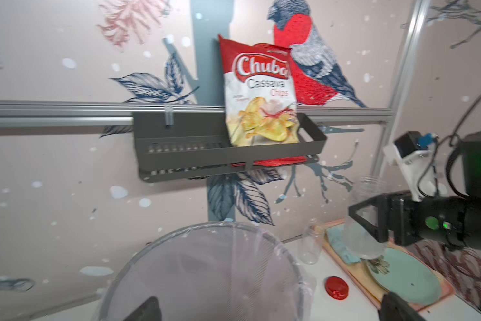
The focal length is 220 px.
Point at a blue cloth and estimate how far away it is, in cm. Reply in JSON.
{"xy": [336, 231], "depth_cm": 78.0}
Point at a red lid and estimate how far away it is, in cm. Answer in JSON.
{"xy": [336, 286], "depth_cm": 60.0}
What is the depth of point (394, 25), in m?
0.67
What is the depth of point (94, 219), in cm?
50.1
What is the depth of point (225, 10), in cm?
47.3
